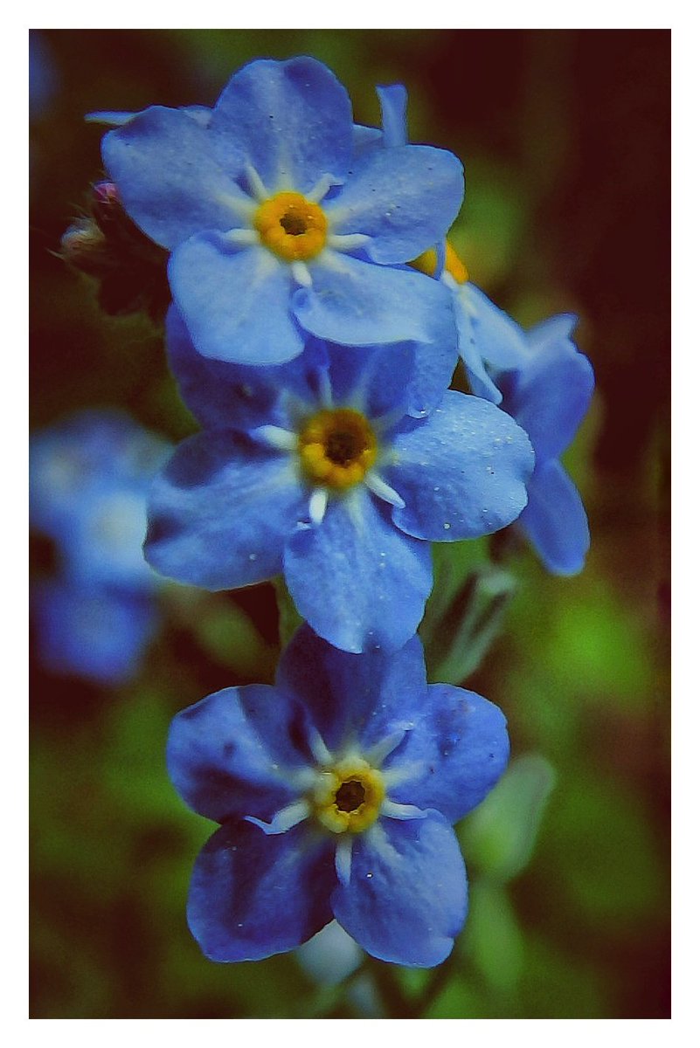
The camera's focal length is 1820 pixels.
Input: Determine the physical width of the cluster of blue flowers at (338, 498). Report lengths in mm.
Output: 9 mm
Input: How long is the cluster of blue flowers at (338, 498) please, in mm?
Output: 19 mm
